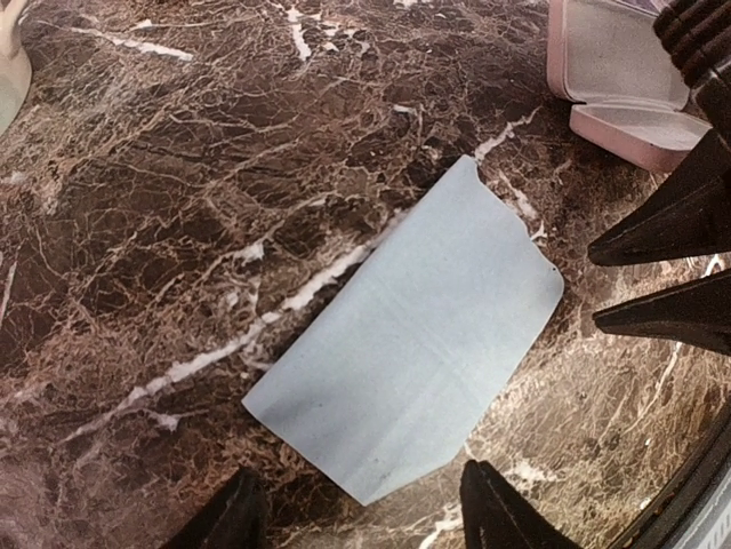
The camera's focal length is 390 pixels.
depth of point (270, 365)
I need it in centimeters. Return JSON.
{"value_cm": 13.8}
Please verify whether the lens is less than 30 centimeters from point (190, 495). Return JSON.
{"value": true}
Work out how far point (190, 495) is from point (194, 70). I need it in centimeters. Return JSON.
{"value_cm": 18.0}
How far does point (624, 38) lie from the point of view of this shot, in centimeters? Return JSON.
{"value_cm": 17.6}
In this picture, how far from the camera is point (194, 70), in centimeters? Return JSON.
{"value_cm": 15.4}
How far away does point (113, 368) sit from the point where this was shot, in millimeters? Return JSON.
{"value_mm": 125}
